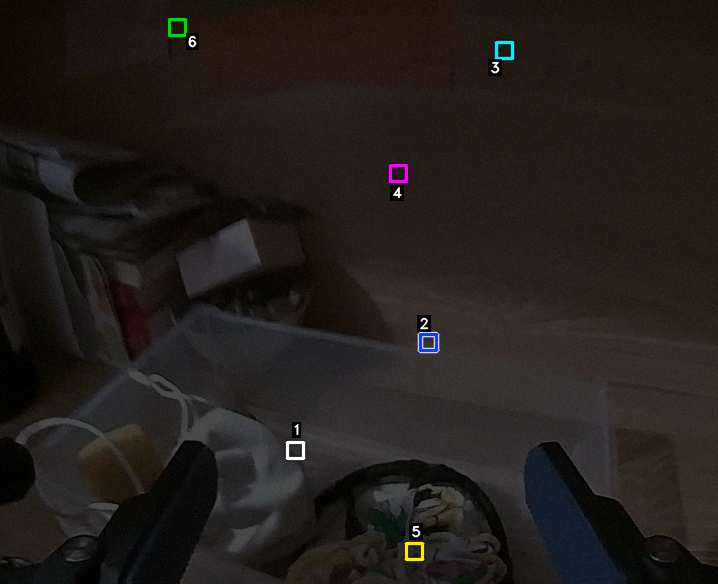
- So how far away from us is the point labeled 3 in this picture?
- 27.9 centimeters
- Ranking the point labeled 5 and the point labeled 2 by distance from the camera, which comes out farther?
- The point labeled 2
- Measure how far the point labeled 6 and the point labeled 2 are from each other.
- 33.9 centimeters
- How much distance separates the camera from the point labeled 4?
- 34.4 centimeters
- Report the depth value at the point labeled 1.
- 29.8 centimeters
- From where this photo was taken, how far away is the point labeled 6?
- 34.9 centimeters
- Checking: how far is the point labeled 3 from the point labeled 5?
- 28.7 centimeters
